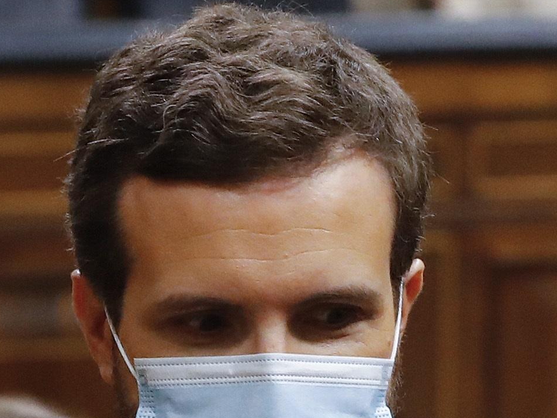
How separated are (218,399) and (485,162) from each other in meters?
3.79

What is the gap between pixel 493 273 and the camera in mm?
5501

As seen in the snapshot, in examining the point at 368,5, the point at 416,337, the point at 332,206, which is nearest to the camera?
the point at 332,206

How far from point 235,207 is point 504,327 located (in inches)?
148

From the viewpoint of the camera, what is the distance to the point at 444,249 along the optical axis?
5481 mm

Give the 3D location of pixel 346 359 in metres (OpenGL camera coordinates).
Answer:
(0.03, -0.06, -1.78)

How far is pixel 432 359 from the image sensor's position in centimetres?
542

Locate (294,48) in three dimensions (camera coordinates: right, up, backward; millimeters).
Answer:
(7, 67, -1805)

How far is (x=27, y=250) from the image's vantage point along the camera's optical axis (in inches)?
213

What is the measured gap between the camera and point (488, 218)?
18.1 ft

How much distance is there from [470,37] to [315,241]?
3817 mm

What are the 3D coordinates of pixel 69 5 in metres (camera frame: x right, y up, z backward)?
(-0.39, 0.38, -7.98)

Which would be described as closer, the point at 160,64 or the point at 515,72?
the point at 160,64

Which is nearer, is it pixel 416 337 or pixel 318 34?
pixel 318 34

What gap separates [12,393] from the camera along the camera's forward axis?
5301 millimetres

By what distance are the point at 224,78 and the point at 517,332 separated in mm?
3733

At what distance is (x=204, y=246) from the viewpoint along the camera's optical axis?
5.69 feet

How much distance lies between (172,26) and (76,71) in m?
3.39

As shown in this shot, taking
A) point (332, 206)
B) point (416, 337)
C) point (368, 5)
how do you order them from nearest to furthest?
point (332, 206) < point (416, 337) < point (368, 5)

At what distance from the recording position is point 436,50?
18.2 feet

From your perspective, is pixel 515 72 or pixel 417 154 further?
pixel 515 72

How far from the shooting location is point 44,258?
213 inches

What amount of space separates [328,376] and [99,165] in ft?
0.44
